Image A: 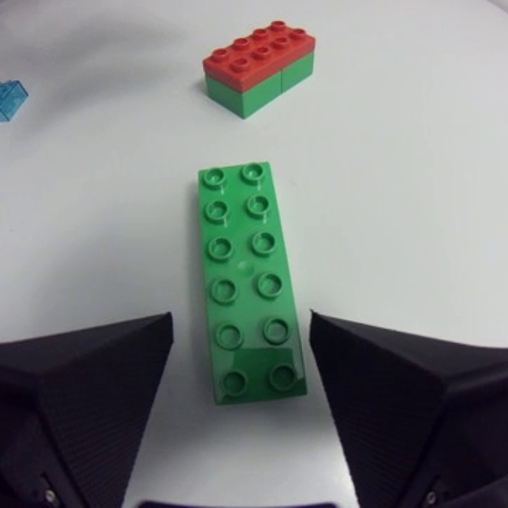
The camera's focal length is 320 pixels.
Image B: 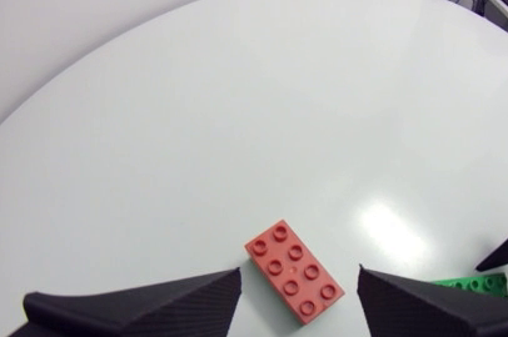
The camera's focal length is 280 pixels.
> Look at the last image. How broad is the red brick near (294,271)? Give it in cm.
About 3.2cm across.
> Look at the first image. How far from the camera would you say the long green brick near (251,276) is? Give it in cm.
Its depth is about 11.7cm.
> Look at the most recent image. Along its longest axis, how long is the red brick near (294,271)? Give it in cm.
Best guess, 6.3cm.
